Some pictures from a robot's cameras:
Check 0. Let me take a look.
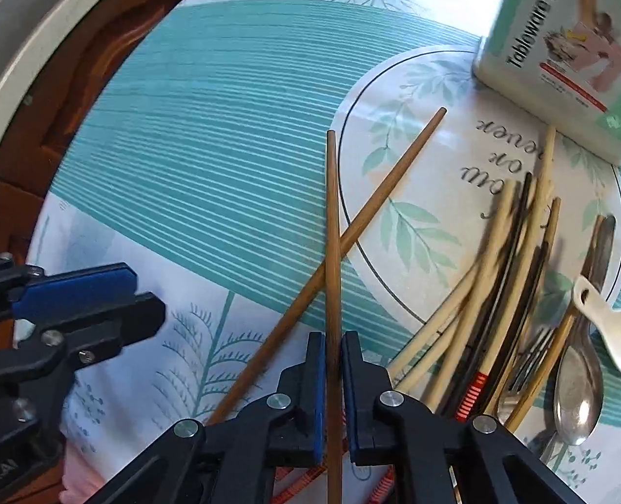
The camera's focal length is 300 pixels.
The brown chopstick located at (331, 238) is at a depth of 14.9 cm.
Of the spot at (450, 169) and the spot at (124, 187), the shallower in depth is the spot at (450, 169).
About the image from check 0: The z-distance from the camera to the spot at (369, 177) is 16.3 cm.
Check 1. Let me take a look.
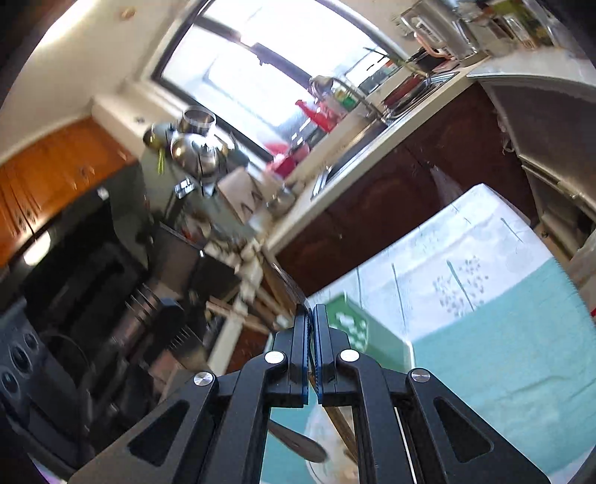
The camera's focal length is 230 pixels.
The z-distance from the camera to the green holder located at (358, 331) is 23.1 cm.
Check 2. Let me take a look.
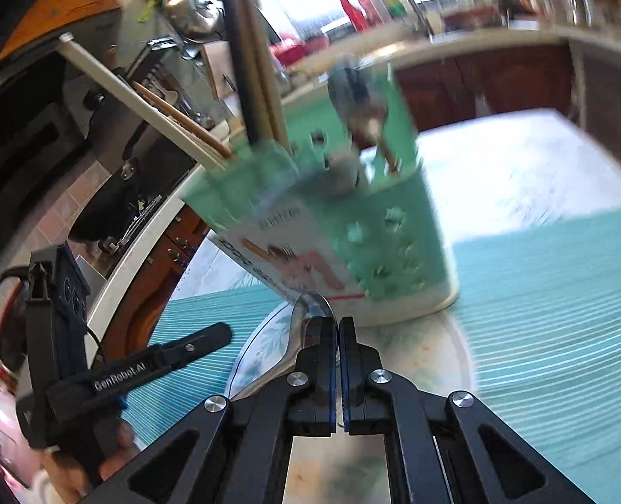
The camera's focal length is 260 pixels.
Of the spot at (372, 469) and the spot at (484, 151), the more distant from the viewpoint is the spot at (484, 151).
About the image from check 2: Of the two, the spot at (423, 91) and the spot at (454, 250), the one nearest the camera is the spot at (454, 250).
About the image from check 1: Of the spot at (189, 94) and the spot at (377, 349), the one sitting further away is the spot at (189, 94).
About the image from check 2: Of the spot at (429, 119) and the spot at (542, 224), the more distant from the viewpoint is the spot at (429, 119).
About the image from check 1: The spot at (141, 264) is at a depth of 106.6 cm.
